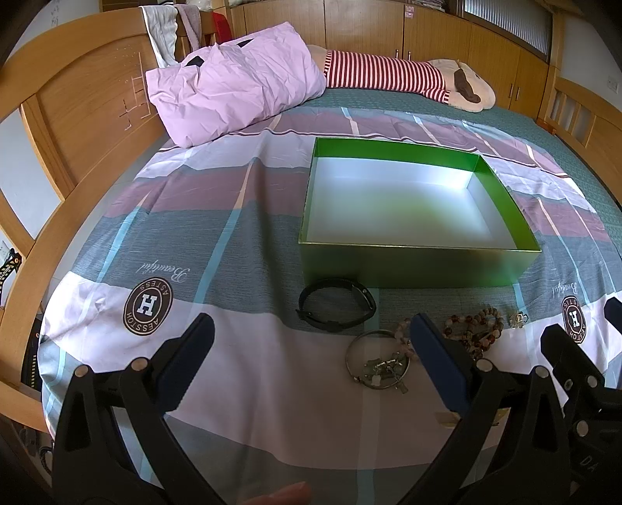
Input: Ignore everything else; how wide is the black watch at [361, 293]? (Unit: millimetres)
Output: 74 mm wide.
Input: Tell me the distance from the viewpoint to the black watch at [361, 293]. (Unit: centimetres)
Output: About 23.7 cm from the camera.
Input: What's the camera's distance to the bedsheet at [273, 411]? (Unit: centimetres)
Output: About 17.1 cm.
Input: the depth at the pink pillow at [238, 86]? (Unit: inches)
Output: Roughly 19.0 in from the viewpoint.
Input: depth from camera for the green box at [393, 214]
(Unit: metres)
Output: Maybe 0.317 m.
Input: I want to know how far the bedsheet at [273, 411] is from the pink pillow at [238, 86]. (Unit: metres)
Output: It comes to 0.647 m.
